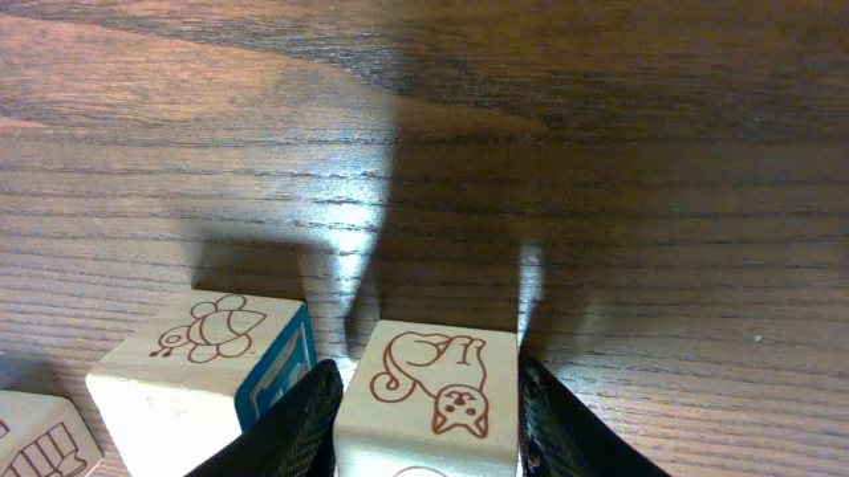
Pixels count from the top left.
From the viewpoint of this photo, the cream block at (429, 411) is 7.3 cm away.
